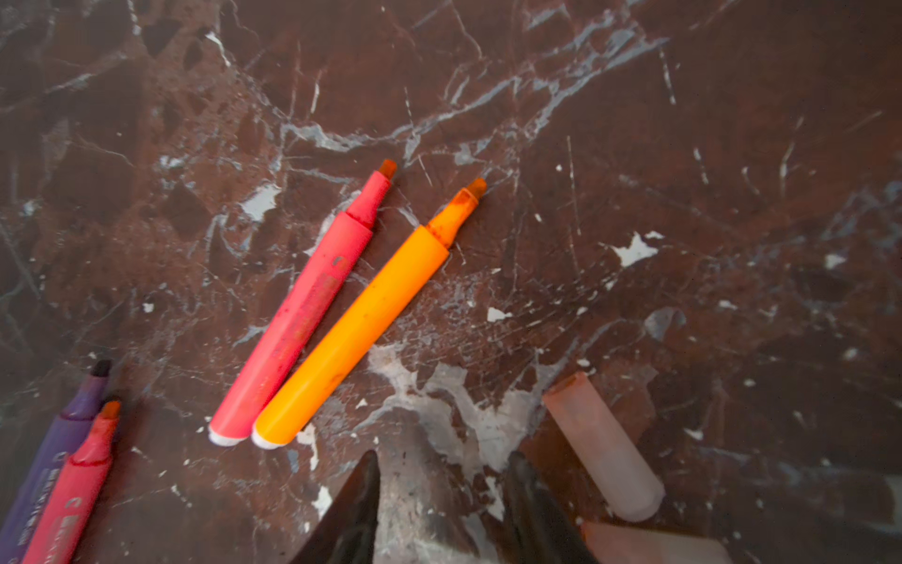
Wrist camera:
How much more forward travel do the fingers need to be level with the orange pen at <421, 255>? ~0.043 metres
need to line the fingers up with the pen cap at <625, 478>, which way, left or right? right
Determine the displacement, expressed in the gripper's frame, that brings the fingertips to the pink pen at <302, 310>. left by 0.051 metres, up by 0.025 metres, forward by 0.043 metres
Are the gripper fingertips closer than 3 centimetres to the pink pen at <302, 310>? nope
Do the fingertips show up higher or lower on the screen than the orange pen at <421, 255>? lower
